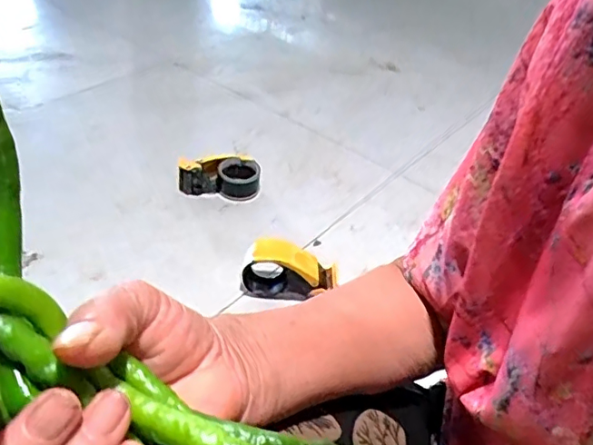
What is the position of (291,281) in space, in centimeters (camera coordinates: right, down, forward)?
(-0.9, 11.4, 103.2)

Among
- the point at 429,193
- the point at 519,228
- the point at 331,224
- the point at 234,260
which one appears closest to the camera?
the point at 519,228

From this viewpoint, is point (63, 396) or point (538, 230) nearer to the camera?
point (63, 396)

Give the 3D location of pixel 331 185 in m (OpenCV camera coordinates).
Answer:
(0.103, -0.109, 1.605)

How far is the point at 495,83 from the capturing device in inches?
92.31

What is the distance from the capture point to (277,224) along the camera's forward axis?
1286 mm

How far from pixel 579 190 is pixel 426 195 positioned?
126.7cm

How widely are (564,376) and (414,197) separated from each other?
4.071 feet

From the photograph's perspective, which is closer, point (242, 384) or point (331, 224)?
point (242, 384)

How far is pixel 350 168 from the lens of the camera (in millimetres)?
1719

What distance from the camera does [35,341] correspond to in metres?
0.190

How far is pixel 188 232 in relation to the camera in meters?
1.224

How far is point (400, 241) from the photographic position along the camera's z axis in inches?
54.52

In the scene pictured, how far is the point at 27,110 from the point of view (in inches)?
83.41

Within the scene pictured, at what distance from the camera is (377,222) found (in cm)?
134.7

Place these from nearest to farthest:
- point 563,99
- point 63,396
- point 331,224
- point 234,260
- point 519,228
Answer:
1. point 63,396
2. point 563,99
3. point 519,228
4. point 234,260
5. point 331,224

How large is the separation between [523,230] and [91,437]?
240 millimetres

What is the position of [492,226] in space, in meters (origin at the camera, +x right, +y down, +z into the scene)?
(0.109, 0.002, 0.301)

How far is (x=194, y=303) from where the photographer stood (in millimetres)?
1077

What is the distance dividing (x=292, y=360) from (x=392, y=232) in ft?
3.626

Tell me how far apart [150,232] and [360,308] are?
86.4 centimetres

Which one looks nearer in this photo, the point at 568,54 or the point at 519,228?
the point at 568,54

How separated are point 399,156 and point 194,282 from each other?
109.5 cm
